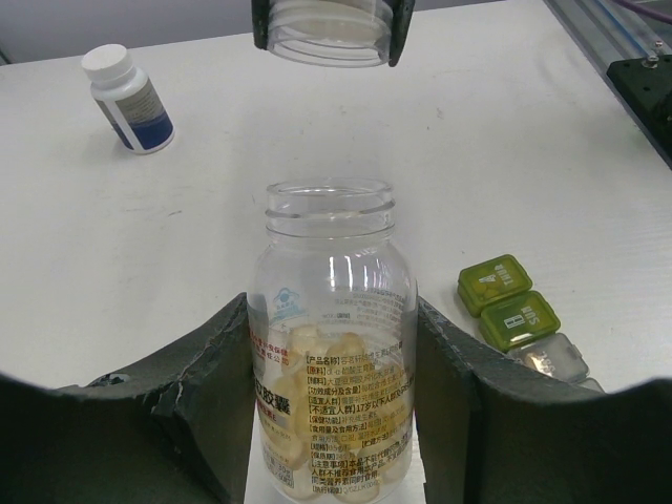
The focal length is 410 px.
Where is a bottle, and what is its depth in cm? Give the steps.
Position in the image: (122, 89)
Edges: (104, 113), (151, 83)
Span in pixels = sqrt((151 - 104)**2 + (113 - 83)**2) = 56 px
True span ~ 5.0 cm
Depth = focal length * true span / span in pixels = 410 * 5.0 / 56 = 36.6 cm
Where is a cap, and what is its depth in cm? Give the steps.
Position in the image: (108, 62)
Edges: (84, 70), (130, 54)
Span in pixels = sqrt((130 - 84)**2 + (70 - 54)**2) = 49 px
True span ~ 3.8 cm
Depth = focal length * true span / span in pixels = 410 * 3.8 / 49 = 31.8 cm
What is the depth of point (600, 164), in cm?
34.3
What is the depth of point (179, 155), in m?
0.39
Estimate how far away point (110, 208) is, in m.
0.36
